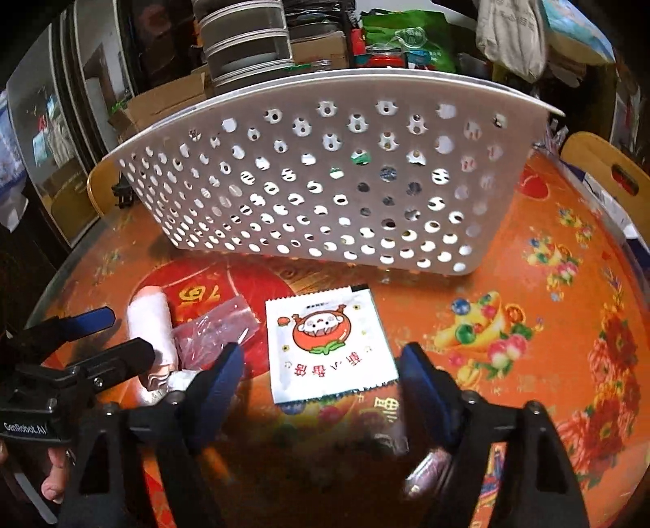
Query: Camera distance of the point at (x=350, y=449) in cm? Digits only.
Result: 10.1
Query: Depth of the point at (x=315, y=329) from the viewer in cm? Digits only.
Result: 14.0
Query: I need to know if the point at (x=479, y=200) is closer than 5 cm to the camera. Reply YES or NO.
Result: NO.
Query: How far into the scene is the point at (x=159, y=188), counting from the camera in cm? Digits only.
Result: 14.0
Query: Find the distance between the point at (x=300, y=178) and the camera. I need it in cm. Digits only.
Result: 11.3
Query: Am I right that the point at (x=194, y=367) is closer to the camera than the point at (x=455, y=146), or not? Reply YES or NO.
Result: NO.
